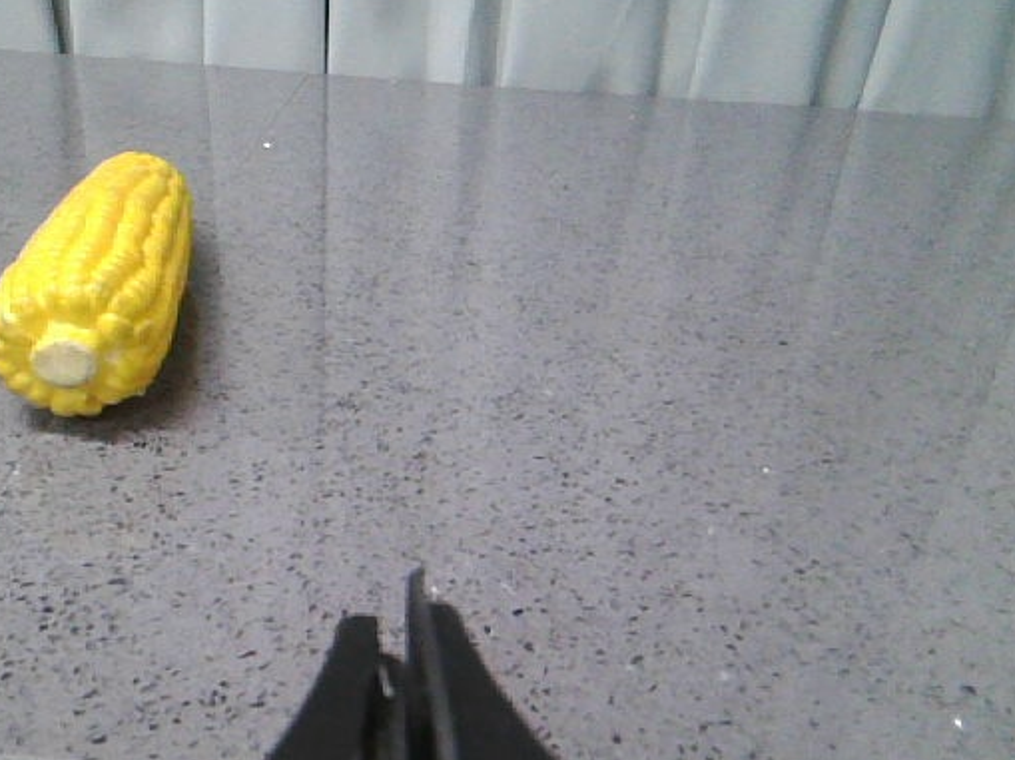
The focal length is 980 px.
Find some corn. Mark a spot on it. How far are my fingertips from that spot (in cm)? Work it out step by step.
Where the fingertips would meet: pixel (408, 687), depth ≈ 11.7 cm
Corn: pixel (80, 316), depth ≈ 26.6 cm
Forward = object depth - fingertip depth = 26.6 - 11.7 = 14.9 cm
Right of the fingertips ≈ -8.5 cm
Down from the fingertips ≈ -5.9 cm
Straight-line distance = √(forward² + right² + down²) = √(14.9² + (-8.5)² + (-5.9)²) = 18.1 cm
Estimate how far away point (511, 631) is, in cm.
22.4
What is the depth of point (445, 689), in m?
0.092
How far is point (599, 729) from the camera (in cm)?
20.1
